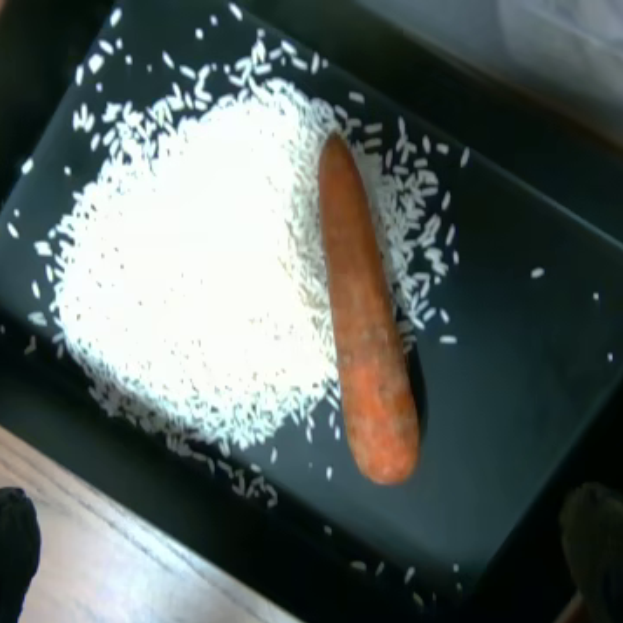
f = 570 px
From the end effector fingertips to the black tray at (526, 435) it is 15.9 cm.
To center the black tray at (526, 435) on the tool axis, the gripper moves 9.2 cm to the right and 6.9 cm down.
